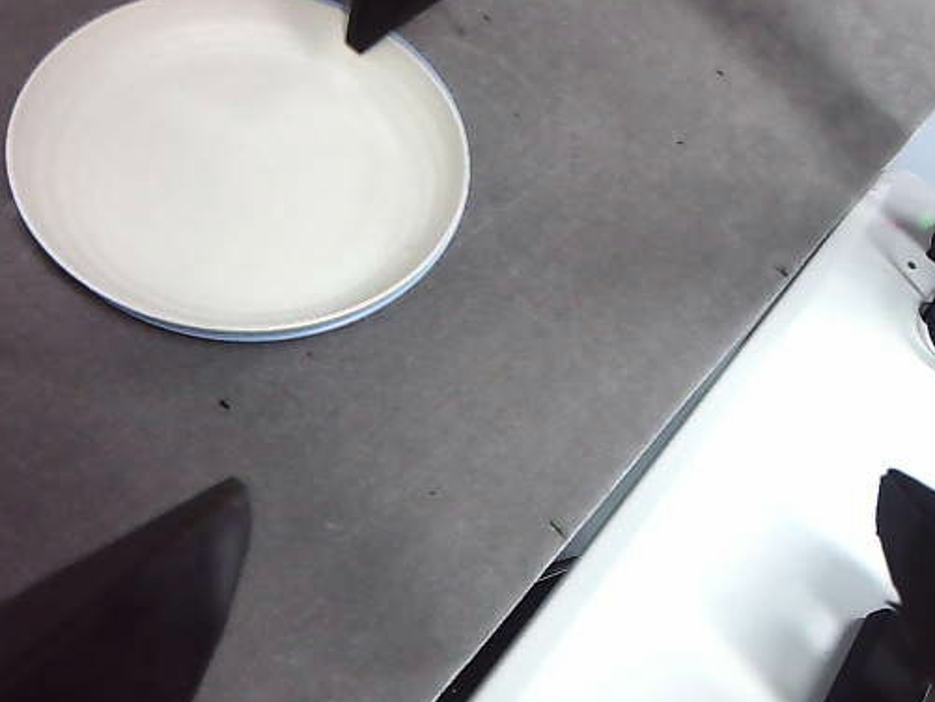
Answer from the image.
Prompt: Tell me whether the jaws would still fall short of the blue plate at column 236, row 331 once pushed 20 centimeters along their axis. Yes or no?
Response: Yes

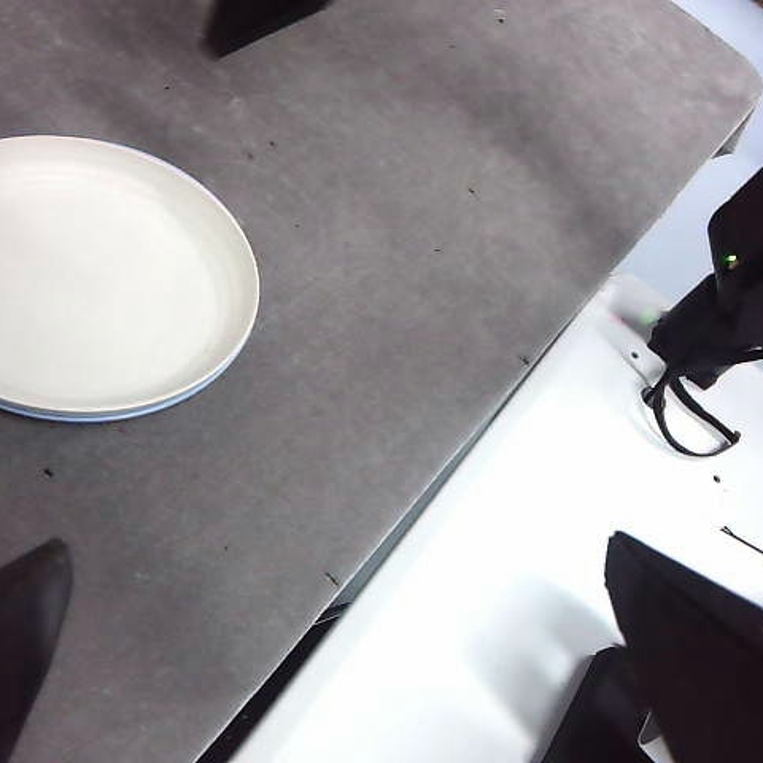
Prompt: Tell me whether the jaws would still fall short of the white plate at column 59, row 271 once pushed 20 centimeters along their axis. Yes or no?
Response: Yes

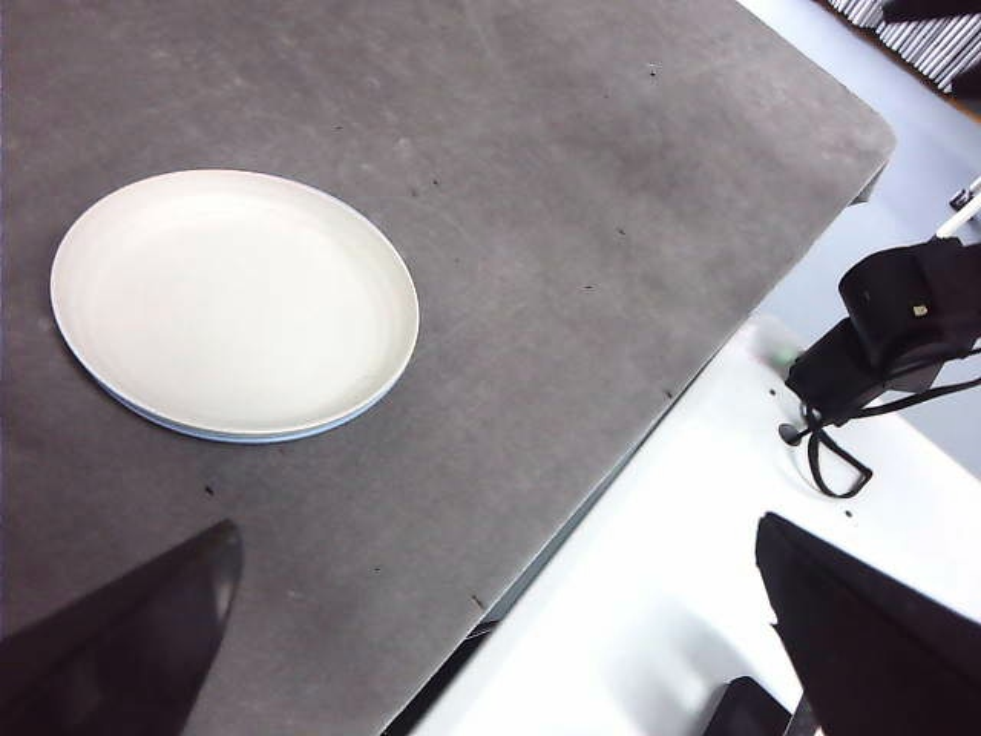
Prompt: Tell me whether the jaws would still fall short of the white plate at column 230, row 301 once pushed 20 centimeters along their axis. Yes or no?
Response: Yes

